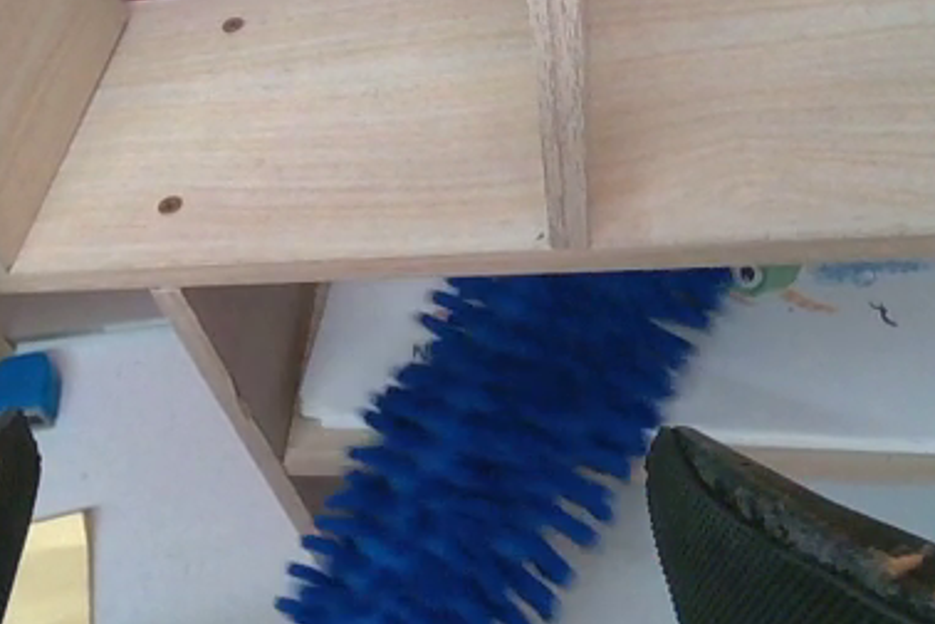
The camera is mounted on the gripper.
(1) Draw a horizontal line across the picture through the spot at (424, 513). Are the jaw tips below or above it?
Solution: Above
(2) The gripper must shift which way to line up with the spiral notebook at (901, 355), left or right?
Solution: Right
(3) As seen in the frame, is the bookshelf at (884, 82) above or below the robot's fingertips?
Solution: Above
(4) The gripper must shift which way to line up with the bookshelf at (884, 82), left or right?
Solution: Right
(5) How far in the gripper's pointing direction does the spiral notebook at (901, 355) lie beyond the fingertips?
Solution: 0.136 meters
